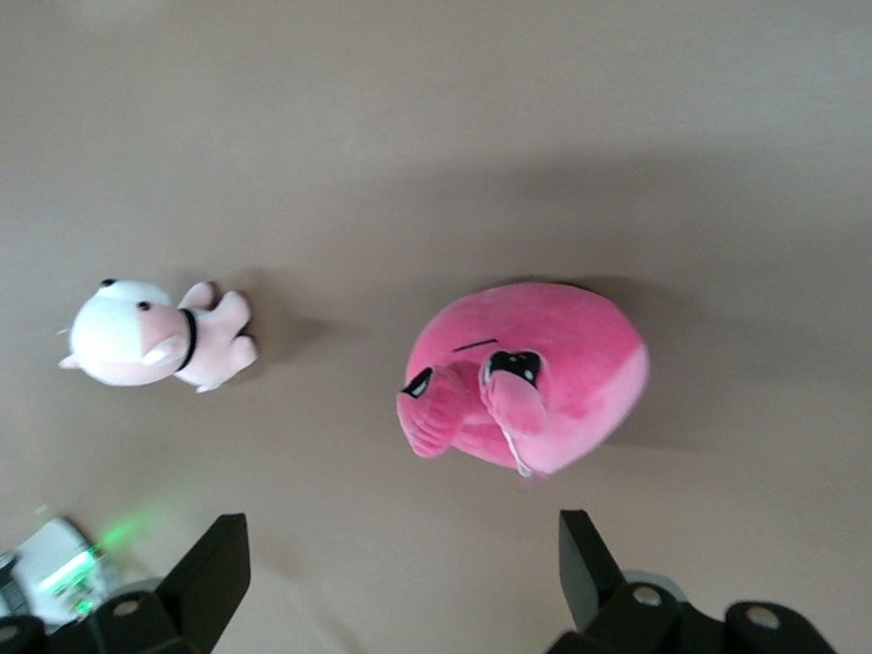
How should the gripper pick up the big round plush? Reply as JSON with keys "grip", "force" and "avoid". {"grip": "close the jaws around the sides of the main body", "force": "gentle, it looks soft and will squash", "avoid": "pulling on the thin string"}
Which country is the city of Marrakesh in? Morocco
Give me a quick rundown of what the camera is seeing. Two soft toys are lying apart on a plain beige-grey surface, with black gripper jaws poking in at the bottom of the frame. In the lower left there's a pale device with a glowing green light. Nothing is being held right now.
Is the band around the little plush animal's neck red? No, the band around its neck is black.
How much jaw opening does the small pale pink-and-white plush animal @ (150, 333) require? 93 mm
